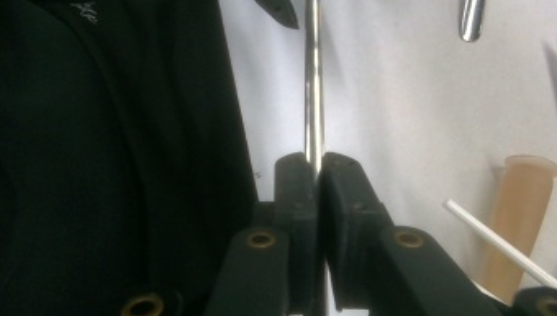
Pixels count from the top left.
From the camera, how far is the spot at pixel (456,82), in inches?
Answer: 7
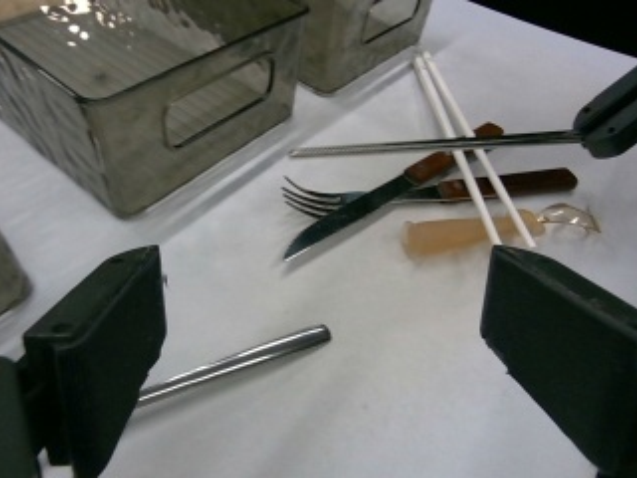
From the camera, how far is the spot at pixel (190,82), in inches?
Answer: 8
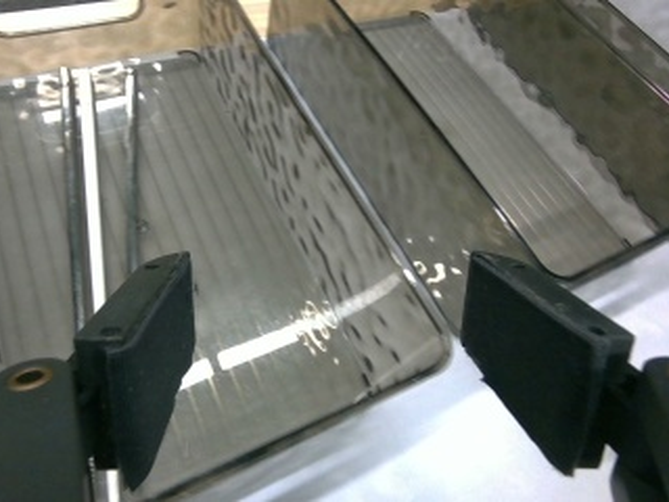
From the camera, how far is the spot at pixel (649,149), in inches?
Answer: 11
